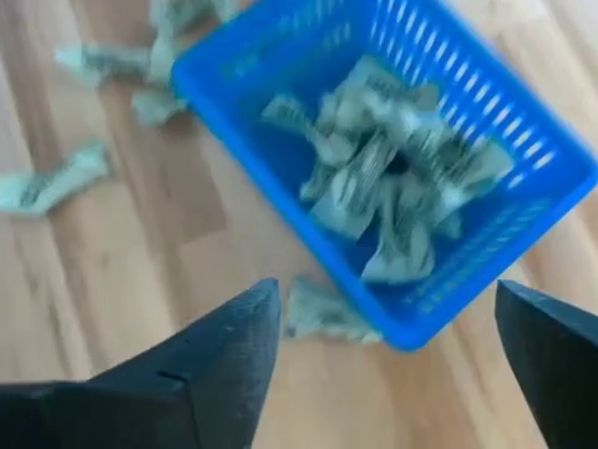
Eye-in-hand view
Q1. Without any mirroring error, which side of the gripper does the pale green packet near <29, 192> show up on in the camera image, left or right? Answer in JSON.
A1. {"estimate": "left"}

Q2. Rotating the image by a full turn, which half holds the pale green packet near <29, 192>, left or right? Answer in JSON.
A2. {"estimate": "left"}

